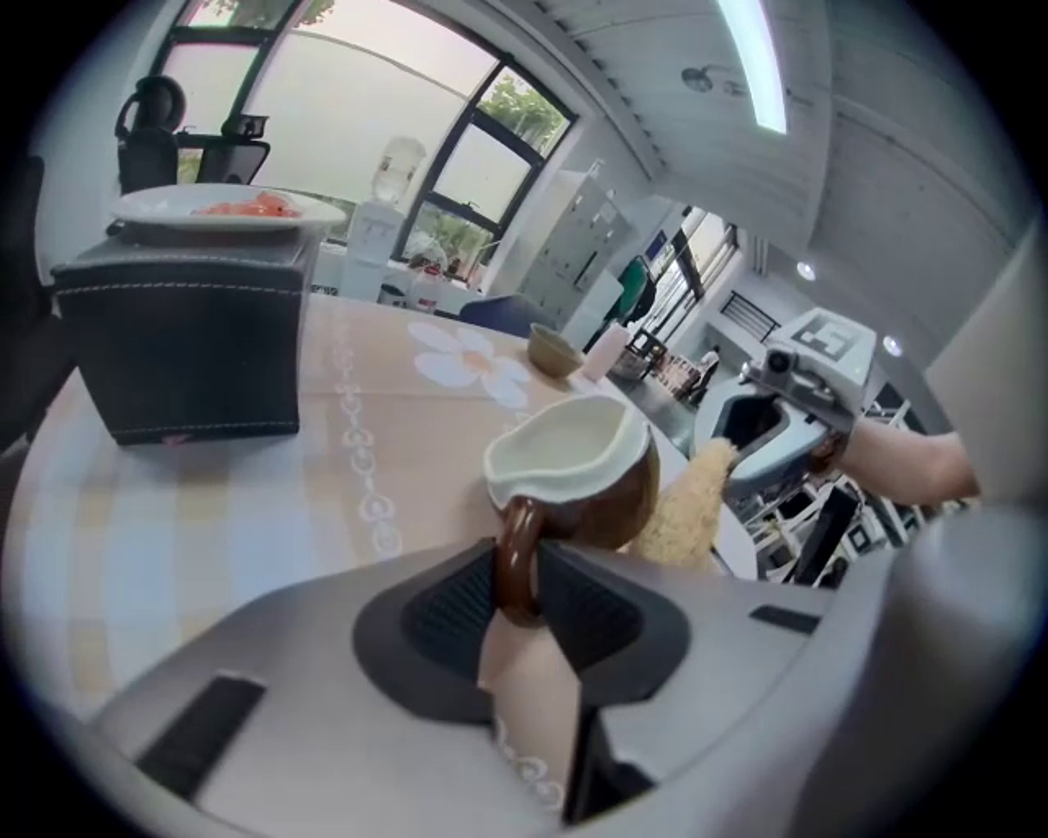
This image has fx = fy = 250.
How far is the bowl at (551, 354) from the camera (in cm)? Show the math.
True size ≈ 8.7 cm
Opposite edges: (531, 336), (571, 372)
Apparent size = √((571 − 531)² + (372 − 336)²) = 54 px
Depth = focal length × true size / apparent size = 250 × 8.7 / 54 = 40.3 cm
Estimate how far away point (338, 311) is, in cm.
23.1
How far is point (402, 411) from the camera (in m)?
0.18
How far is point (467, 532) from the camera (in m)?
0.14
